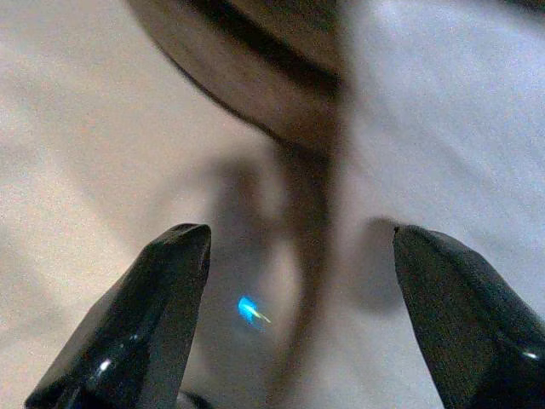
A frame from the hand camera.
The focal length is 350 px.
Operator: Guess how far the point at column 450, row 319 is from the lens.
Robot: 7.5 cm
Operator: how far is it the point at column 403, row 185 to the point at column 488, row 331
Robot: 5.3 cm
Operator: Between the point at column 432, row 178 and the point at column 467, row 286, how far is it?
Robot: 4.2 cm
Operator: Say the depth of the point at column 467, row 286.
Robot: 7.1 cm
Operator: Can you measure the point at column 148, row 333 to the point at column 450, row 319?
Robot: 6.2 cm
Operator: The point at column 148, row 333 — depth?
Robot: 6.2 cm
